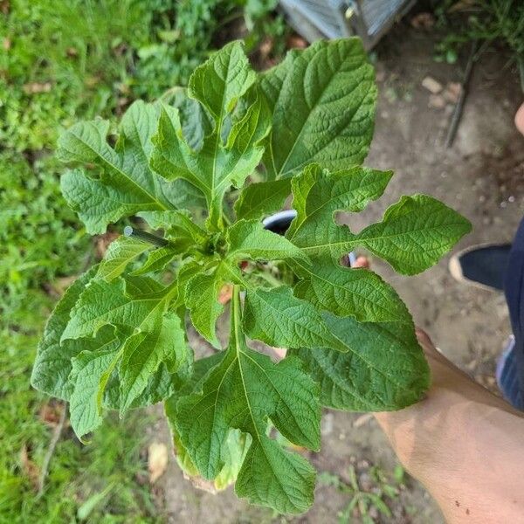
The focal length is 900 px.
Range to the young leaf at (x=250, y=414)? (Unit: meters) 0.78 m
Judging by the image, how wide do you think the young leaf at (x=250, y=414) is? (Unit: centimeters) 12 cm
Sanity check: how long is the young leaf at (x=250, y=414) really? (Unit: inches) 7 in
